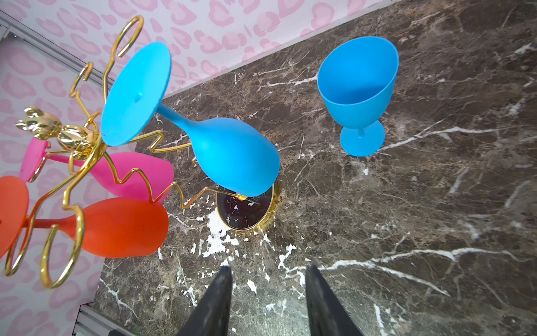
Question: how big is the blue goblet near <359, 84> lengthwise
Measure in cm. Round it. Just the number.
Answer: 18

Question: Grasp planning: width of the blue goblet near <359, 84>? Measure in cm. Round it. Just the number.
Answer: 8

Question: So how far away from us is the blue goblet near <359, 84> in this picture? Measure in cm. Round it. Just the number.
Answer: 27

